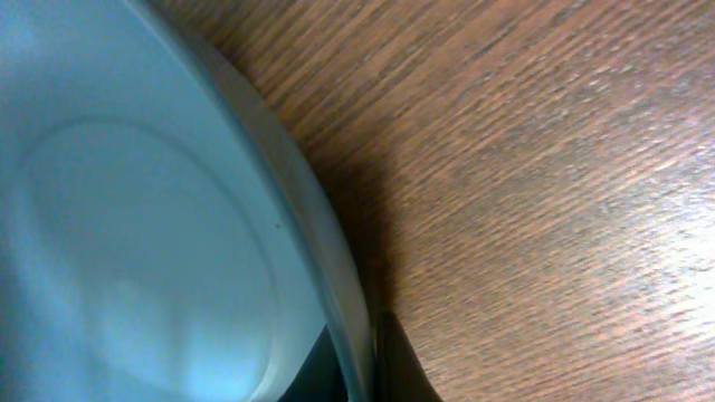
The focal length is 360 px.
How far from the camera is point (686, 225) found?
78 millimetres

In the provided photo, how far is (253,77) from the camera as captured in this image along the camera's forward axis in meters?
0.098

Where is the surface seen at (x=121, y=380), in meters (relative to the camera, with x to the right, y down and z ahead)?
(-0.088, 0.068, 0.135)

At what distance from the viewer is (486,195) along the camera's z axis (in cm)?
8.8

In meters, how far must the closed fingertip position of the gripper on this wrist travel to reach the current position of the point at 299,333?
0.019

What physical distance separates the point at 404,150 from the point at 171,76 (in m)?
0.064

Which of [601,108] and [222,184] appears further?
[222,184]

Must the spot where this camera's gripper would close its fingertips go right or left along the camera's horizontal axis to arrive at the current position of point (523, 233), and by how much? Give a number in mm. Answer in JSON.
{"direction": "right", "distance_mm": 41}

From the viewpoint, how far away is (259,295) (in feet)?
0.355

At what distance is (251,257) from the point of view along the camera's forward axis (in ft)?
0.346

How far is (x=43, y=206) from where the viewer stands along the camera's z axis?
124 mm

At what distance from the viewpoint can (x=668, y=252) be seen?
0.263 ft

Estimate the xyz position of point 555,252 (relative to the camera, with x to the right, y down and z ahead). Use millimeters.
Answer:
(49, 13, 87)

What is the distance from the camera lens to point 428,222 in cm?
9.4

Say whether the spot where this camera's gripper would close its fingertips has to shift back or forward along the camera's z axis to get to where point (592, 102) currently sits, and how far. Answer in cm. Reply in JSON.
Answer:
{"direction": "back", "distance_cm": 1.7}

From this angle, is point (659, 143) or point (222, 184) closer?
point (659, 143)

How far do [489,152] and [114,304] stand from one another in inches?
5.26

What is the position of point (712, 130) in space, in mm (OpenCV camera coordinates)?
(72, -14, 73)

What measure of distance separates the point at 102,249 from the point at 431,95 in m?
0.118

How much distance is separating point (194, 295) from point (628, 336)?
0.121m

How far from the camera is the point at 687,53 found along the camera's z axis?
0.071 m

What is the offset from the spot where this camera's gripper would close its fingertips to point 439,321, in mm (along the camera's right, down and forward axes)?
(24, -1, 5)

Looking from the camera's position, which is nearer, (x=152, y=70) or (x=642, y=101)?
(x=642, y=101)

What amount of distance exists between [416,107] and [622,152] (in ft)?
0.151

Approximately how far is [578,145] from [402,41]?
1.82 inches
